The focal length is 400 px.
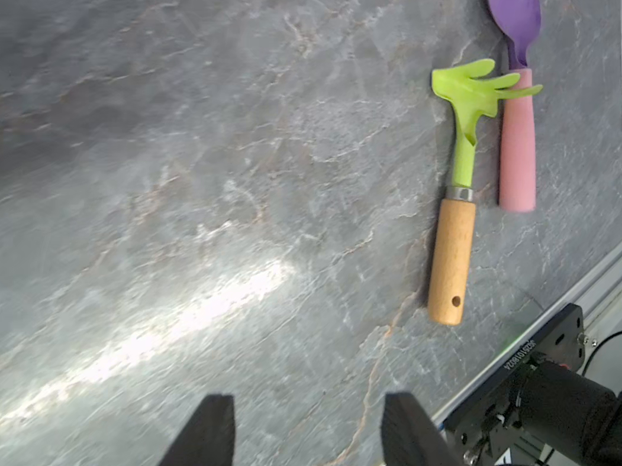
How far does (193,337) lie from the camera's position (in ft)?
0.682

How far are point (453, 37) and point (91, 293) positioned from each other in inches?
10.30

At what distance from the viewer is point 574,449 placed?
327 mm

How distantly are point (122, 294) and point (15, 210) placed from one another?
0.055m

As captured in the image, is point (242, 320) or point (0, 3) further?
point (242, 320)

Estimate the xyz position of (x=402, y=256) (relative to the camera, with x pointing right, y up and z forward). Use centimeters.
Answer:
(6.2, -1.4, 27.7)

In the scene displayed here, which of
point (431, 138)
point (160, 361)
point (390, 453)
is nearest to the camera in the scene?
point (390, 453)

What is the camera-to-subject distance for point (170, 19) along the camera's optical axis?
171mm

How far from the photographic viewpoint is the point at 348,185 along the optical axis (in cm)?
24.1

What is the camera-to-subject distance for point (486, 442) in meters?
0.357

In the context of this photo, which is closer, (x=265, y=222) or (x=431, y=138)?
(x=265, y=222)

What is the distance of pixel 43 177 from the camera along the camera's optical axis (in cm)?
15.9

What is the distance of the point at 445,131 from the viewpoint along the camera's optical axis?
0.277 m

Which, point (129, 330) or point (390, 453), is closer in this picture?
point (390, 453)

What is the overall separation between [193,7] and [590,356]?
50.6 centimetres

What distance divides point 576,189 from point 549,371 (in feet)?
0.527

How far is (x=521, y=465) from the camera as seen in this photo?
39.7 cm

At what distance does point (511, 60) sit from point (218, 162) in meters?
0.232

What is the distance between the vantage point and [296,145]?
21.7 centimetres

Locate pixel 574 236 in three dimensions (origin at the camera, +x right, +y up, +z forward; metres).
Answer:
(0.258, -0.002, 0.399)

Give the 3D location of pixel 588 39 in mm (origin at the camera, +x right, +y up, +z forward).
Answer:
(254, 167, 356)

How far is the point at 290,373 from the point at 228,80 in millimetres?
160

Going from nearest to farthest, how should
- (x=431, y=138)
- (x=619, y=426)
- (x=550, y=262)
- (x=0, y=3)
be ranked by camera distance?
(x=0, y=3) → (x=431, y=138) → (x=619, y=426) → (x=550, y=262)
